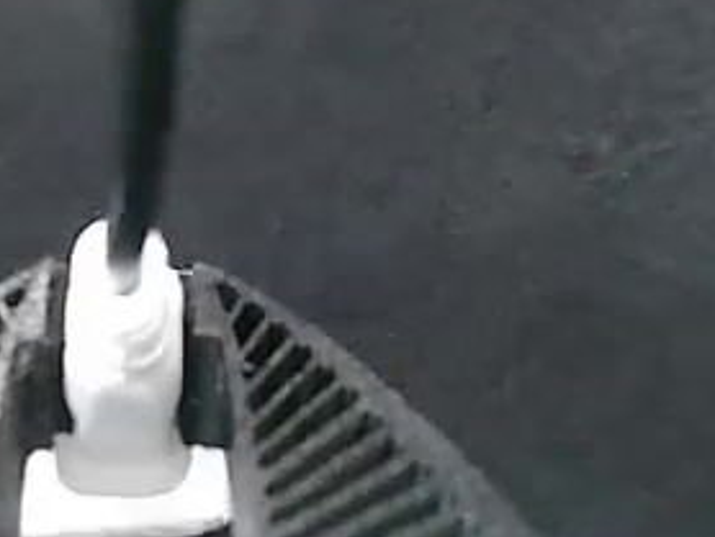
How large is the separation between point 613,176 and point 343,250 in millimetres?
35

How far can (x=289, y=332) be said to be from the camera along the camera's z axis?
0.119 metres

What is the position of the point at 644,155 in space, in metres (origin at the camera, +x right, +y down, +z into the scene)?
(0.035, -0.014, 0.147)

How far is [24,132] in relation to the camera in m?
0.166

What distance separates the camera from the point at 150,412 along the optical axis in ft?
0.400

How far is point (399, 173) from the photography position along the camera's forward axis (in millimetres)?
153

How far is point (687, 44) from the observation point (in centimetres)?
14.7

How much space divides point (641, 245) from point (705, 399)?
1.9cm

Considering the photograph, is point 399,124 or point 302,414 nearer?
point 302,414

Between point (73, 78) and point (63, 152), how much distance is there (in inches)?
0.44

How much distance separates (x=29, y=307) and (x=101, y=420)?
0.046 ft

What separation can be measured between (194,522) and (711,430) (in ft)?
0.197

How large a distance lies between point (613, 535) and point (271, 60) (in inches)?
2.88

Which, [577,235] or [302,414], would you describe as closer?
[302,414]

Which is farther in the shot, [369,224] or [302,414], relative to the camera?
[369,224]

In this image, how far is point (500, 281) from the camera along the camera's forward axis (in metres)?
0.149

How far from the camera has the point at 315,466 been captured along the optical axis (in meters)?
0.103

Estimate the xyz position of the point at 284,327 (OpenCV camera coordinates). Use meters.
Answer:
(-0.007, 0.006, 0.119)

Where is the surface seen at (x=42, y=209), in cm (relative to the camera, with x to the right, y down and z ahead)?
(-4.5, -0.8, 16.4)

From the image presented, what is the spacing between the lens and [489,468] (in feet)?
0.484

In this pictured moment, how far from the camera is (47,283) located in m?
0.125
